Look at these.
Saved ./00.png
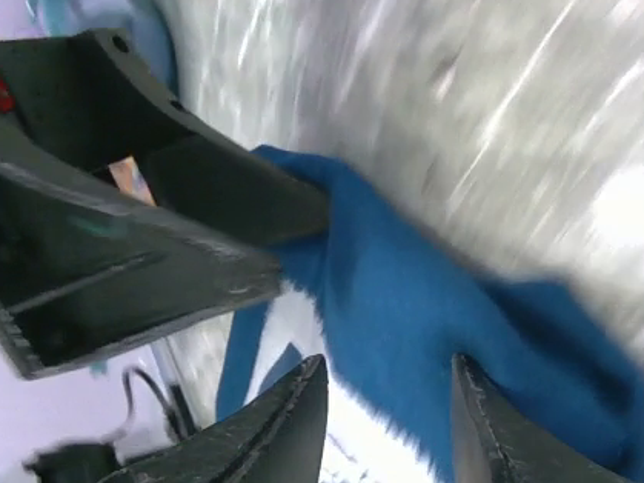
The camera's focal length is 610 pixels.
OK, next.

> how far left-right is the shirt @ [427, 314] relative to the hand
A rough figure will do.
right 1 cm
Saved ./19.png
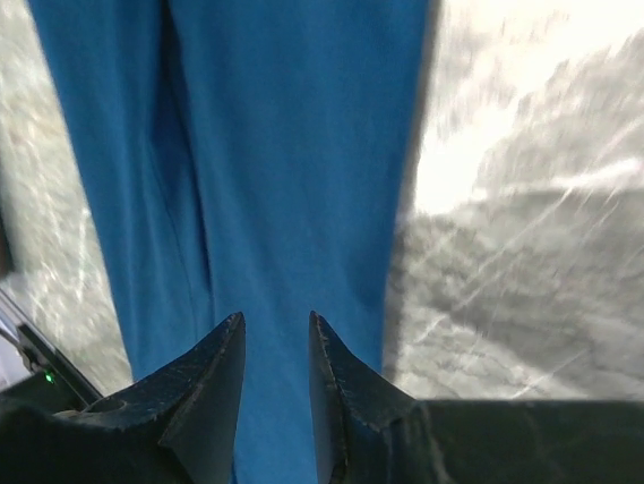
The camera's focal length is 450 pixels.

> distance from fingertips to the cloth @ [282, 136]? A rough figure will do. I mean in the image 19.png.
about 7 cm
